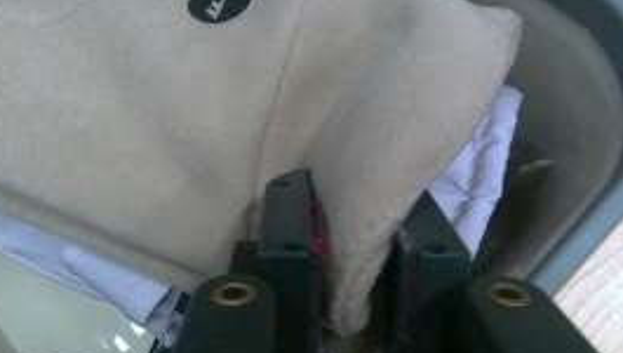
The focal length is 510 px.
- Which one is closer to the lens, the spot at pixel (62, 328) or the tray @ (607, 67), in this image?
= tray @ (607, 67)
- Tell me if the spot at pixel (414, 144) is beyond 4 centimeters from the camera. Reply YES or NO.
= YES.
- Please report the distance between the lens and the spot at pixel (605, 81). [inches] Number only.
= 4.6
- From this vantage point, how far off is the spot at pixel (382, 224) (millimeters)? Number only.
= 84
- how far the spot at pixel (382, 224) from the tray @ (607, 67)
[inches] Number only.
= 2.8
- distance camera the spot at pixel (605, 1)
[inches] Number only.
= 4.4
